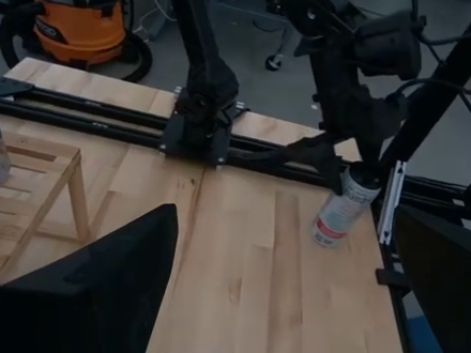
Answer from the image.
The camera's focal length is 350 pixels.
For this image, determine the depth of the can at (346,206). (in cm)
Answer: 52.0 centimetres
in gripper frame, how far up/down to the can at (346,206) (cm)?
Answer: 18.3 centimetres down
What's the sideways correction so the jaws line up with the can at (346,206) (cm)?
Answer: 11.6 centimetres right
